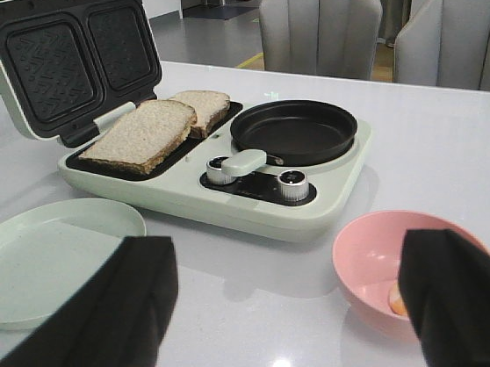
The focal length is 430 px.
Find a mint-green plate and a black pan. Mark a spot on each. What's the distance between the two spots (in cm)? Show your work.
Mint-green plate: at (57, 243), depth ≈ 47.8 cm
Black pan: at (299, 133), depth ≈ 58.2 cm
Difference across the image ≈ 29.8 cm
Depth difference = 58.2 - 47.8 = 10.4 cm
Distance = sqrt(difference across the image^2 + depth difference^2) = sqrt(29.8^2 + 10.4^2) = 31.6 cm
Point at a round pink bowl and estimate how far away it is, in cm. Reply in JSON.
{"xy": [367, 246], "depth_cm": 40.7}
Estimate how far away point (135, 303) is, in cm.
9.4
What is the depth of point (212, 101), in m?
0.649
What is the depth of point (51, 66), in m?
0.545
